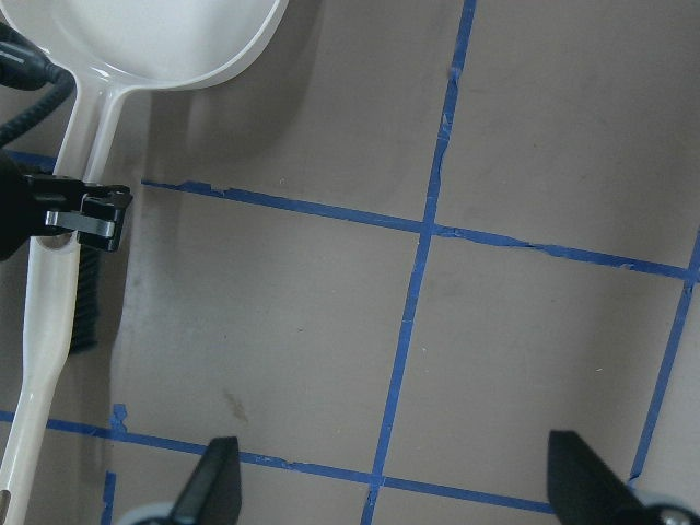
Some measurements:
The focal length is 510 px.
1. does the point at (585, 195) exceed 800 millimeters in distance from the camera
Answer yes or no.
no
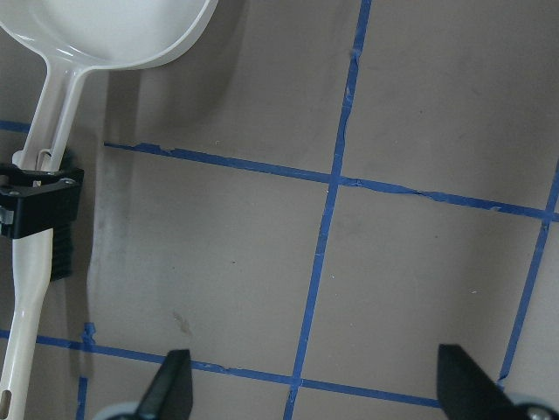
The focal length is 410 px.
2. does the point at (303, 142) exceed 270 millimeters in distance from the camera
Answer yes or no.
yes
